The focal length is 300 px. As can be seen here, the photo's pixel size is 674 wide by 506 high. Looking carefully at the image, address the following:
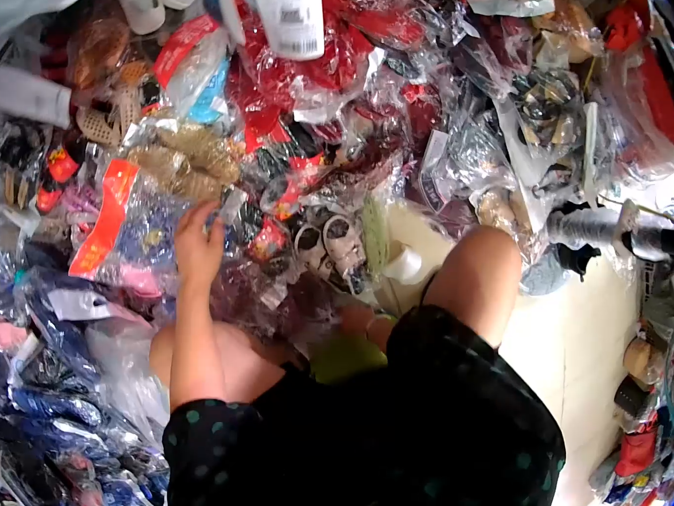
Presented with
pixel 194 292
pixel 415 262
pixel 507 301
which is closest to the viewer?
pixel 194 292

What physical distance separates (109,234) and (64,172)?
0.265 m

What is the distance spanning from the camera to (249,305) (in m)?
0.665

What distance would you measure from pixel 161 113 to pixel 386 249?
613mm

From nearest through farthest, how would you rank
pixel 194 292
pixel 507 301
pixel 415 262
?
pixel 194 292 → pixel 507 301 → pixel 415 262

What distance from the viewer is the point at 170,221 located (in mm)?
488

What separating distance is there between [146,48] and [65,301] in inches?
20.06

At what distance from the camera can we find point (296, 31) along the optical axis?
0.149 metres

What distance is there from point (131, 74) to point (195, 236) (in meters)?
0.381

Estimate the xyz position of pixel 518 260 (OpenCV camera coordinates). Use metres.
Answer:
(0.302, 0.011, 0.434)

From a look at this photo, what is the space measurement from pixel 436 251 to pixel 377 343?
41.9 cm

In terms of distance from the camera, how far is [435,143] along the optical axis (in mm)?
594

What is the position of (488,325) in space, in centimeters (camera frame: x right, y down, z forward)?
(25.2, 11.4, 44.0)

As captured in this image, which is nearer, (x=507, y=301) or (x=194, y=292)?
(x=194, y=292)

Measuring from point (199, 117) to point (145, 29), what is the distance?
0.726ft

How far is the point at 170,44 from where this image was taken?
0.351 meters

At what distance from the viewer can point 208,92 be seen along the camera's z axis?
481 millimetres

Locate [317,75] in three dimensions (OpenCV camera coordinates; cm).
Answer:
(-1.8, -28.0, 42.0)

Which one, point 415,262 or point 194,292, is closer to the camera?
point 194,292

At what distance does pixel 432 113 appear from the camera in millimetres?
611

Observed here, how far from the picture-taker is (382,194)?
0.742m

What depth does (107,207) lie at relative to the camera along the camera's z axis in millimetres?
397
